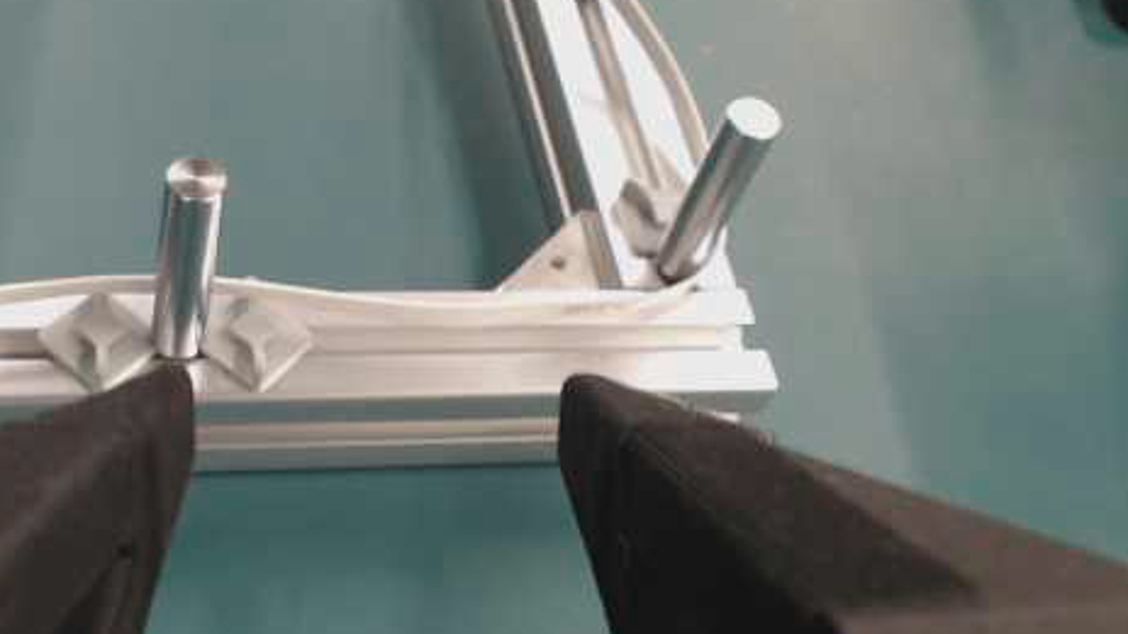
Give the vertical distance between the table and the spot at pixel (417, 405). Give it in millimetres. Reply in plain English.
Relative to the table, the height of the spot at pixel (417, 405) is 26 mm.
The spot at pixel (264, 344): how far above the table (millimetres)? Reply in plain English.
Measured up from the table, the spot at pixel (264, 344) is at 35 mm.
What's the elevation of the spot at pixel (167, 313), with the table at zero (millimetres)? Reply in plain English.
Relative to the table, the height of the spot at pixel (167, 313) is 44 mm.
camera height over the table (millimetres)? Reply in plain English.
The lens's height over the table is 301 mm.
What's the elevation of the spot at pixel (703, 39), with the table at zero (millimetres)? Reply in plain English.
The spot at pixel (703, 39) is 0 mm above the table.
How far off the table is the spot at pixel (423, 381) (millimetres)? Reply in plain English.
Relative to the table, the height of the spot at pixel (423, 381) is 30 mm.
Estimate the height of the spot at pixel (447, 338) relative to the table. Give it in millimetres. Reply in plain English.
Measured up from the table, the spot at pixel (447, 338) is at 30 mm.
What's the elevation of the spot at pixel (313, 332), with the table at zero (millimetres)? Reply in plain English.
Measured up from the table, the spot at pixel (313, 332) is at 31 mm.
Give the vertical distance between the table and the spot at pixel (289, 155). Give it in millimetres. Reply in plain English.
Relative to the table, the height of the spot at pixel (289, 155) is 0 mm.
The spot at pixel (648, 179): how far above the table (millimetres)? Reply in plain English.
Relative to the table, the height of the spot at pixel (648, 179) is 30 mm.
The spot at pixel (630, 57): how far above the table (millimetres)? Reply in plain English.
Relative to the table, the height of the spot at pixel (630, 57) is 30 mm.
